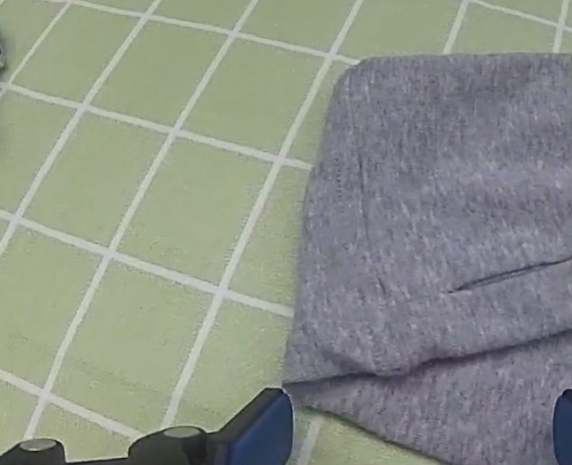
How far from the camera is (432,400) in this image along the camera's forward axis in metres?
0.161

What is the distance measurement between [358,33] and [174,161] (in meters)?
0.080

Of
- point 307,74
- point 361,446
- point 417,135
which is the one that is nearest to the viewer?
point 361,446

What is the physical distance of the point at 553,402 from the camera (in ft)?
0.506

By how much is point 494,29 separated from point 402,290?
4.58 inches

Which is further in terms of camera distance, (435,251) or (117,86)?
(117,86)

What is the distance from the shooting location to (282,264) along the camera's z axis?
188mm

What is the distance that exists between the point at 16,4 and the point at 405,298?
20.7 centimetres

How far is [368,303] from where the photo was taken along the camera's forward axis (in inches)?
6.60

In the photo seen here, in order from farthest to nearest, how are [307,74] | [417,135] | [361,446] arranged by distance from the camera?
1. [307,74]
2. [417,135]
3. [361,446]

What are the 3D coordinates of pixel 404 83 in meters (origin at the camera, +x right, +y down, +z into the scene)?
(0.035, -0.046, 0.195)

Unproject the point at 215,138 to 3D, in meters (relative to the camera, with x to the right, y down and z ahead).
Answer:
(-0.023, -0.030, 0.211)

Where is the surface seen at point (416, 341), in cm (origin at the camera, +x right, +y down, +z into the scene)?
(3.2, 2.7, 16.1)

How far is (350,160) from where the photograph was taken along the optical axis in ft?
0.619

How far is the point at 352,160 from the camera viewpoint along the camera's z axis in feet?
0.619

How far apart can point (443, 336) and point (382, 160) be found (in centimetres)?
5.5

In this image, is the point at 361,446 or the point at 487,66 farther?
the point at 487,66

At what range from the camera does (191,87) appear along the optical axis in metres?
0.222

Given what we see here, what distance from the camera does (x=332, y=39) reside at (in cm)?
22.8

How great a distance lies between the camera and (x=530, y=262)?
16.7cm

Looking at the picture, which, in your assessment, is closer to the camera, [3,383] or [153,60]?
[3,383]

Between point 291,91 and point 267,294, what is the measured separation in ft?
0.239

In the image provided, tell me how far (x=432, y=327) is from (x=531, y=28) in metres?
0.131
